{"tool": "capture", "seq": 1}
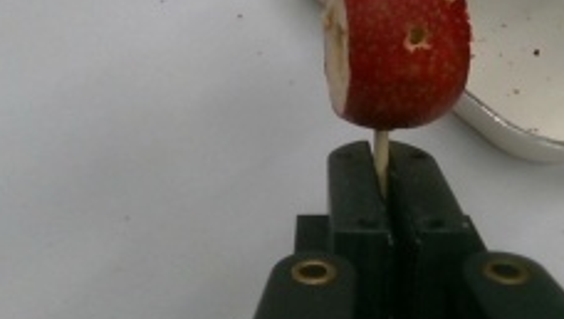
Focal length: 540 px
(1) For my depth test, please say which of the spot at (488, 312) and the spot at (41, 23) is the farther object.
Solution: spot at (41, 23)
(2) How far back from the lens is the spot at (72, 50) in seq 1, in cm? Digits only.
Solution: 20.0
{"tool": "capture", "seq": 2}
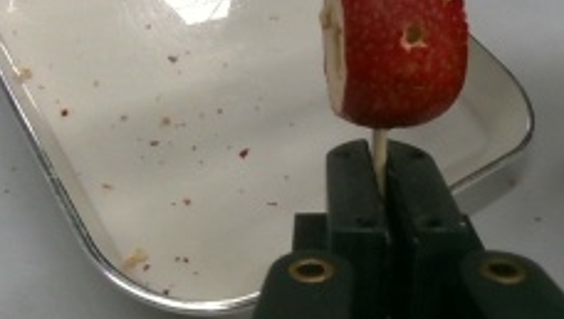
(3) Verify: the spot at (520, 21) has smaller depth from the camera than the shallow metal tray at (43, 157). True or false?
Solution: False.
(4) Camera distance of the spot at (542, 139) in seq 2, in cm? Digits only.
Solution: 19.7
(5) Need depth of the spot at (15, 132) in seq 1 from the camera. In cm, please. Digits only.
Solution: 17.9
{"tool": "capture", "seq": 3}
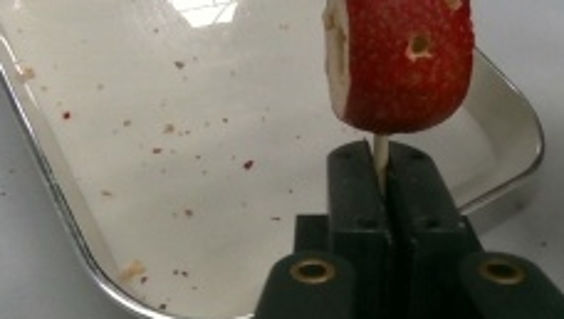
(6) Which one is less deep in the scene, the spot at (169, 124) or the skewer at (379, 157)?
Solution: skewer at (379, 157)
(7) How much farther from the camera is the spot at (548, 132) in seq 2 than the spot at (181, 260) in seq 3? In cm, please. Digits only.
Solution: 6.8
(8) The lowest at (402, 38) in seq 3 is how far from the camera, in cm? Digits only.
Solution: 7.5
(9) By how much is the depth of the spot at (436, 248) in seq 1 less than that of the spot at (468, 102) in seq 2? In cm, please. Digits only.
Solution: 12.5
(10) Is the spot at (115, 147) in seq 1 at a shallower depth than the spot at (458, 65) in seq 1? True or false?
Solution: False.
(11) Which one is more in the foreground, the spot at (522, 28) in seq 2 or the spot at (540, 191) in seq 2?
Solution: spot at (540, 191) in seq 2
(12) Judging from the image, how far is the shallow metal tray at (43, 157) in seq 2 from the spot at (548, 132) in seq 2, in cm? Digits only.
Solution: 17.4
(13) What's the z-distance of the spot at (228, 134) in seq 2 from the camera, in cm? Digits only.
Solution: 16.1
